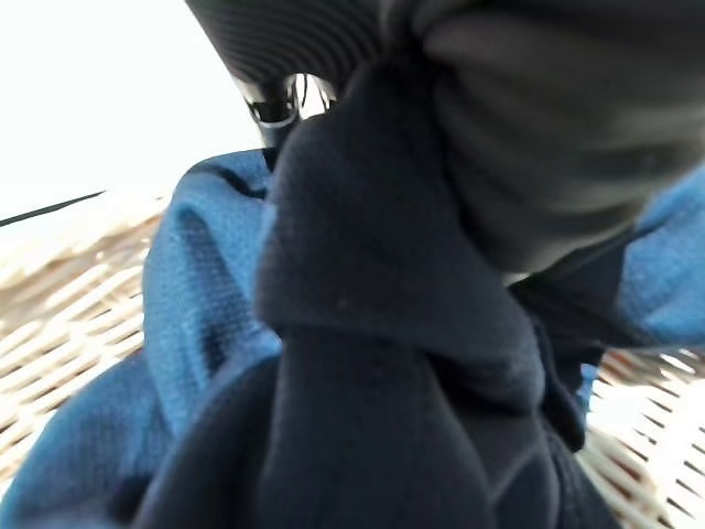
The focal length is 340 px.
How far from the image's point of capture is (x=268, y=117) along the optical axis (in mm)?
97

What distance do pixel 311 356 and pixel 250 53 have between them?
0.066 m

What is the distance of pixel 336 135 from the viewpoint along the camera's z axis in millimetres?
63

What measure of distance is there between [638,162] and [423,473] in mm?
64

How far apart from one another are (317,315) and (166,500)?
0.036 meters

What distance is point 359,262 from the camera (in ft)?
0.208

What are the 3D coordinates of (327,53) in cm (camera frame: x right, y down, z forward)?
(-0.7, -4.7, 7.2)

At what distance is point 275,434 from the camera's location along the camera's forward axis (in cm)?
5.5

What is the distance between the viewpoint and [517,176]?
6.5 cm

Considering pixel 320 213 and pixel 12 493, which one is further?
pixel 12 493

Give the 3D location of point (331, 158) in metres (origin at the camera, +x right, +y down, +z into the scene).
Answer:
(-0.005, -0.022, 0.062)

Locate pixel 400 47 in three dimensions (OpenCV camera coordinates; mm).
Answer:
(7, -43, 65)

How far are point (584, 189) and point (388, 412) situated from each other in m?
0.054

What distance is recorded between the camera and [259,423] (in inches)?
2.35

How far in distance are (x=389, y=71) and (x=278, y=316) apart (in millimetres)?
51

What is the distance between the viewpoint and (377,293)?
0.063 m

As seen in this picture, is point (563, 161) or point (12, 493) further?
point (12, 493)

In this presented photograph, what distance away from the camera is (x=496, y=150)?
0.062 meters

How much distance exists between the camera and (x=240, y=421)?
5.9cm

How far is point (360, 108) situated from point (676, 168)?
58mm
